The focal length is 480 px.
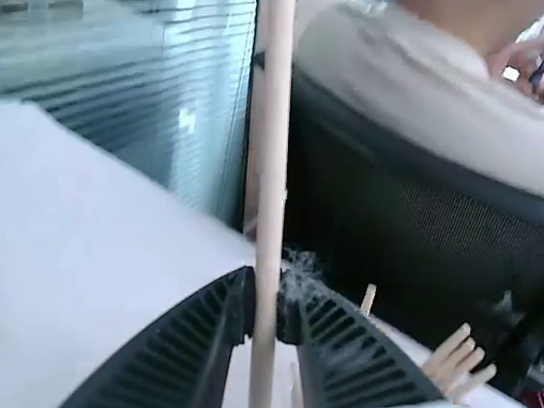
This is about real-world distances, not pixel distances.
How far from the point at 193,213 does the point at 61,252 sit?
0.15m

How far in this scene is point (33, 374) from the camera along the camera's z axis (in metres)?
0.37

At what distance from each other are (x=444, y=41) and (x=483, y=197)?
0.576 feet

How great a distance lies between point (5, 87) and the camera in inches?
32.66

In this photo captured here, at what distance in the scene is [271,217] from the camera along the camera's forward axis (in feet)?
0.42

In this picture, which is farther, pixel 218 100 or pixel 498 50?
pixel 218 100

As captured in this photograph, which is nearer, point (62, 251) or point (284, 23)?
point (284, 23)

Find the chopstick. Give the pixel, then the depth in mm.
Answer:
(272, 144), 124 mm

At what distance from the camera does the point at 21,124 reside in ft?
2.00

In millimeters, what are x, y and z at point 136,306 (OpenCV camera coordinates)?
(-122, 93, 440)

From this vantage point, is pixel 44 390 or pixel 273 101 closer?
pixel 273 101

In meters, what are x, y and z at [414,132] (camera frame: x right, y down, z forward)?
(0.159, -0.080, 0.532)

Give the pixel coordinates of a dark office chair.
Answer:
(442, 241)

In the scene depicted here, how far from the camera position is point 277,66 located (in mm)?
120

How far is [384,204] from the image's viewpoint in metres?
0.60

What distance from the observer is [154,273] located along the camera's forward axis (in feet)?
1.56

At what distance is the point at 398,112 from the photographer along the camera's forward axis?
0.54m

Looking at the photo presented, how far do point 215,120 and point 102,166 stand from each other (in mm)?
675

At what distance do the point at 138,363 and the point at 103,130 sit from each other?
0.98 metres
